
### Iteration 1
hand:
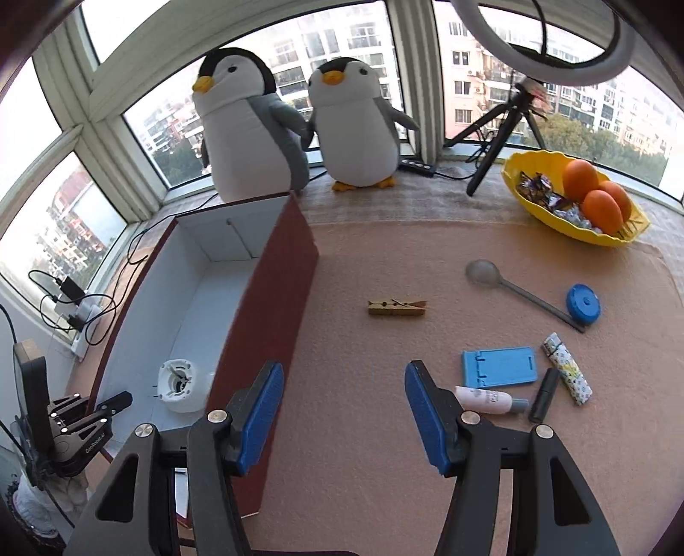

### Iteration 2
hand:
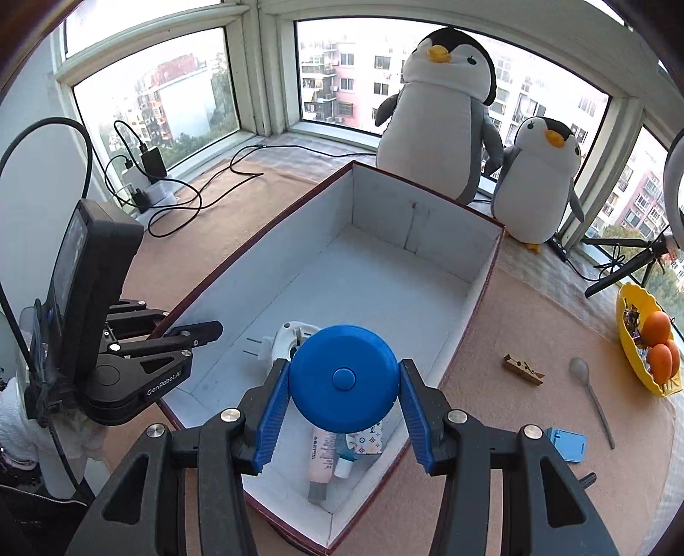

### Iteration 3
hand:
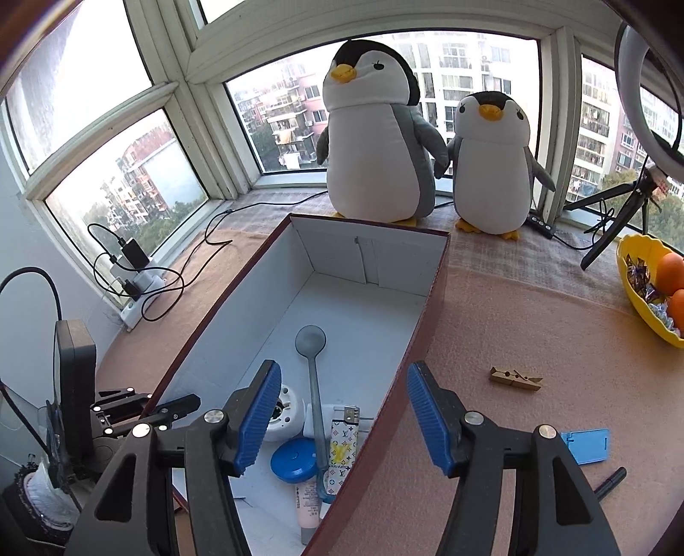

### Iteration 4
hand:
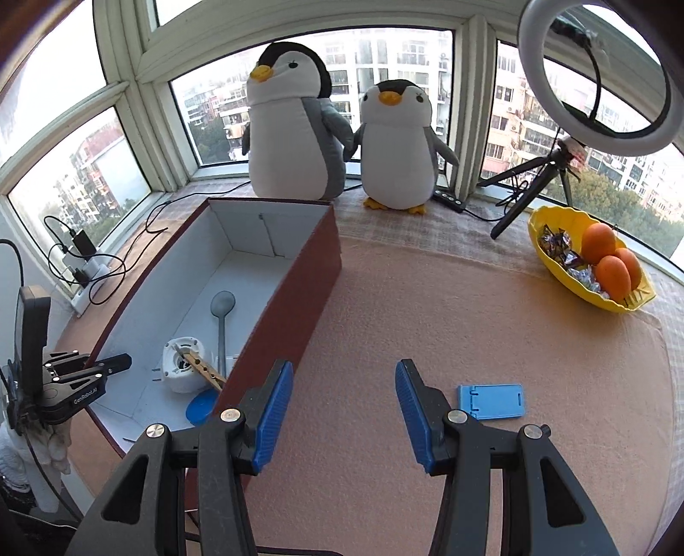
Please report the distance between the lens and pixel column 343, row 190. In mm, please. Roughly 431 mm.
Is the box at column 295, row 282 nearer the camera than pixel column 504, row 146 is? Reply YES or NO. YES.
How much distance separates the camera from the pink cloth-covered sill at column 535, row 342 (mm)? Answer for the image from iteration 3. Roughly 235 mm.
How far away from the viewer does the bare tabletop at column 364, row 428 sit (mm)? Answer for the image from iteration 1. Roughly 212 mm.
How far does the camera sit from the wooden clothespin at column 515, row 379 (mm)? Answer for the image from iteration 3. Roughly 209 mm.
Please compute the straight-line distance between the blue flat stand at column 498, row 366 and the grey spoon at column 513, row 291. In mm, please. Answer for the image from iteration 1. Roughly 92 mm.
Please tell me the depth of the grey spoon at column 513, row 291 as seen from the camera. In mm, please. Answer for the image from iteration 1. Roughly 248 mm.
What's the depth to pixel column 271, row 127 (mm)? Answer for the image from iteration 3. Roughly 510 mm.
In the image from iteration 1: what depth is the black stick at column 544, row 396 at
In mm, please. Roughly 172 mm.
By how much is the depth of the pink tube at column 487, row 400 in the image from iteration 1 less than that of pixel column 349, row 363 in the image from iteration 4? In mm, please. 84 mm.
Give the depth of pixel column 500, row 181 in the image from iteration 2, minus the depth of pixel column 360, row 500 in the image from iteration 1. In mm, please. 155 mm.
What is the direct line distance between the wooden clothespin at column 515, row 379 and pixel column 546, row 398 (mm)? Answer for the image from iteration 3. Roughly 47 mm.
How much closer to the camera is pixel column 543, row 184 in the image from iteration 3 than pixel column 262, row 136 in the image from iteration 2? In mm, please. 295 mm.
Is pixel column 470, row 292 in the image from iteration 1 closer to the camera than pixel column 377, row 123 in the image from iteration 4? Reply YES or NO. YES.
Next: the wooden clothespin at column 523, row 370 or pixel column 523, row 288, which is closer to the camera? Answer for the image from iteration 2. The wooden clothespin at column 523, row 370.
